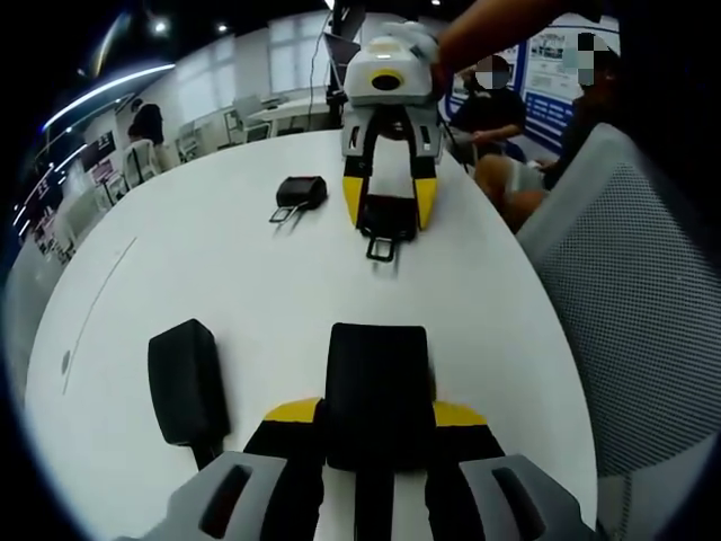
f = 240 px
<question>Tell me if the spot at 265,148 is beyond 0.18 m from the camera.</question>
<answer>Yes</answer>
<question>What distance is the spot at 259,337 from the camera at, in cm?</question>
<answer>Roughly 15.0 cm.</answer>
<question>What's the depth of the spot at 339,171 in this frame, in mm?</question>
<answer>319 mm, roughly.</answer>
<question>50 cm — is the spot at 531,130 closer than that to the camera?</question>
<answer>No</answer>
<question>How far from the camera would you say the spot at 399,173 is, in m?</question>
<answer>0.315 m from the camera.</answer>
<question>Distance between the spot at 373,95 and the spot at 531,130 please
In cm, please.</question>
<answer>Estimated: 200.2 cm.</answer>
